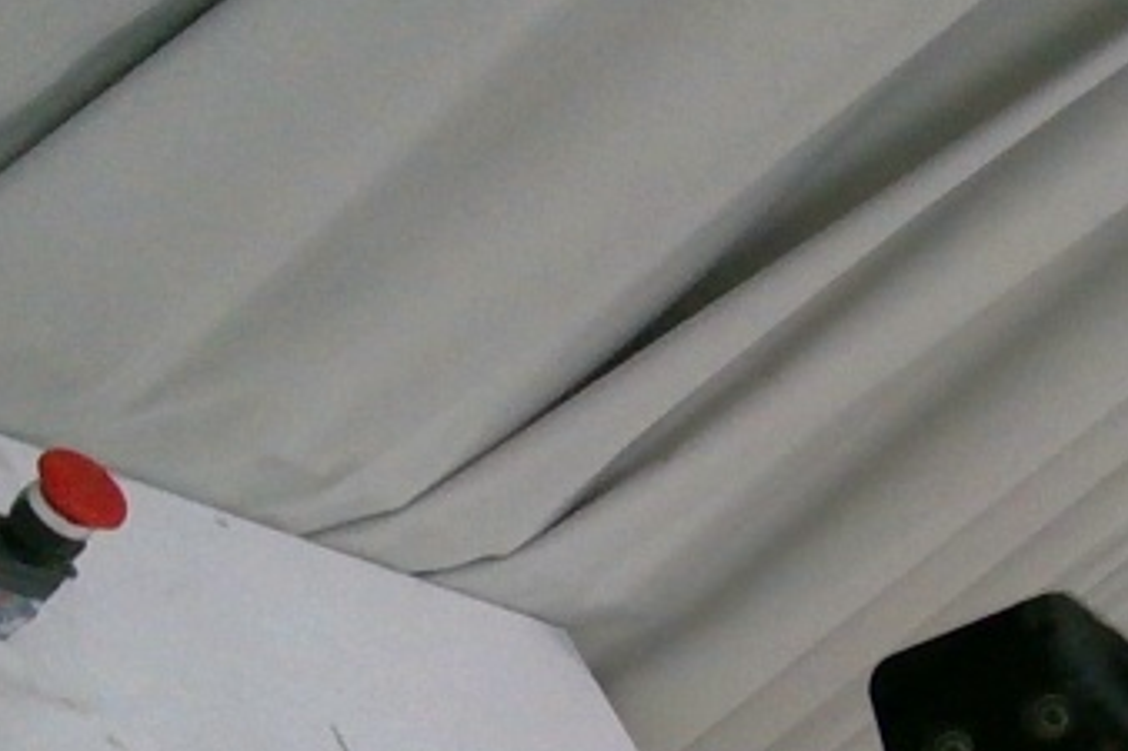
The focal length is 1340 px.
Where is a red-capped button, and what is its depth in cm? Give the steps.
Position in the image: (78, 485)
Edges: (44, 453), (117, 526)
Span in the image = sqrt((117 - 44)^2 + (526 - 453)^2) = 103 px
Actual span ≈ 3.7 cm
Distance = focal length * actual span / span in the image = 1340 * 3.7 / 103 = 48.1 cm
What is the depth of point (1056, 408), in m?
1.004
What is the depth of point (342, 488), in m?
0.751
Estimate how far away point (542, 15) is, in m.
0.548
